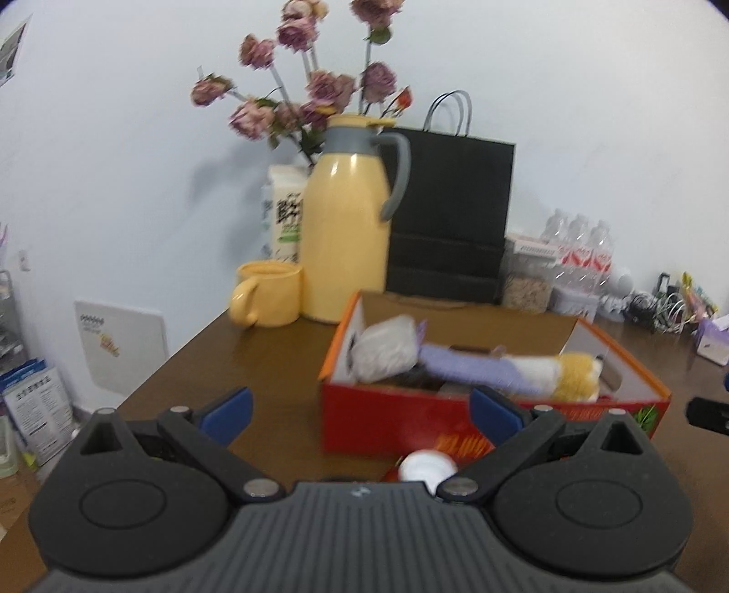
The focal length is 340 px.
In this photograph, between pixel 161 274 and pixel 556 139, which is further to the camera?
pixel 161 274

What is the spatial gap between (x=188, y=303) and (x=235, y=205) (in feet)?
0.971

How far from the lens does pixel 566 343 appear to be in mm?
433

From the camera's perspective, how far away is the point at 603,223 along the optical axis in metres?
0.635

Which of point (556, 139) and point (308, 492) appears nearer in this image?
point (308, 492)

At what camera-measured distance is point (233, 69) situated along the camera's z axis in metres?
0.624

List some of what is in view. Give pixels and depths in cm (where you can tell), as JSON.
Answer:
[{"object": "white pouch", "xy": [387, 349], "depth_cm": 33.9}, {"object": "black paper bag", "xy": [451, 209], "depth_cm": 59.2}, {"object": "yellow thermos jug", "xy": [346, 219], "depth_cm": 46.5}, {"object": "purple cloth", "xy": [473, 364]}, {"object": "yellow mug", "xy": [269, 294], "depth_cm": 46.3}]

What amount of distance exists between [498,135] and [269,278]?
1.860 ft

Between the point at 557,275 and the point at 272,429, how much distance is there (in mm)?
659

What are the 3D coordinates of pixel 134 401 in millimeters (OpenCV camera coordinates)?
(-228, 97, 276)

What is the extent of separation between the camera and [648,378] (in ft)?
0.831

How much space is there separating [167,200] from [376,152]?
1.913 feet

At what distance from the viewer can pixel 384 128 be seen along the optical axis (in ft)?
1.846

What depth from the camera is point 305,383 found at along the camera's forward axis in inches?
13.87

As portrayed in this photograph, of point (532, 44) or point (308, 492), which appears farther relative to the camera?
point (532, 44)

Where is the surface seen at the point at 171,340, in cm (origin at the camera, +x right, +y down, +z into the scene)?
(-54.6, 10.4, 86.3)

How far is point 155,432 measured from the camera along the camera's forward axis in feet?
0.268

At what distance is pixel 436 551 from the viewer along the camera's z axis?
0.042 m
